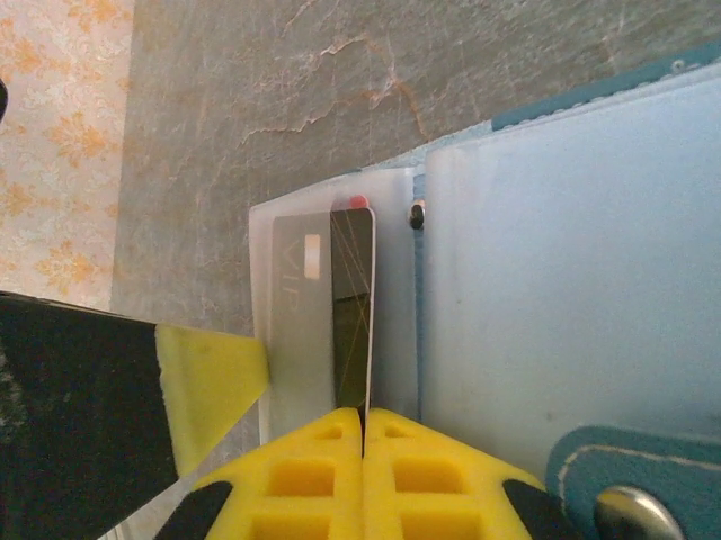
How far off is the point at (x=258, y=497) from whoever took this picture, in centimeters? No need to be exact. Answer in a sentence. Measured from the camera, the point at (x=258, y=497) is 6 cm away.
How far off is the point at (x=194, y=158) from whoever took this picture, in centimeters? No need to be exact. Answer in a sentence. Measured from the camera, the point at (x=194, y=158) is 24 cm away.
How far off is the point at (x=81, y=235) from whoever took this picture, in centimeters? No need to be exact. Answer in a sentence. Measured from the camera, the point at (x=81, y=235) is 49 cm away.
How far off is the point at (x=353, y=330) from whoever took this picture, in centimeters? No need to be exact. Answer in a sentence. Measured from the camera, the point at (x=353, y=330) is 10 cm away.
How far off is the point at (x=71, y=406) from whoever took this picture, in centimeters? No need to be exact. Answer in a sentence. Measured from the camera, the point at (x=71, y=406) is 9 cm away.
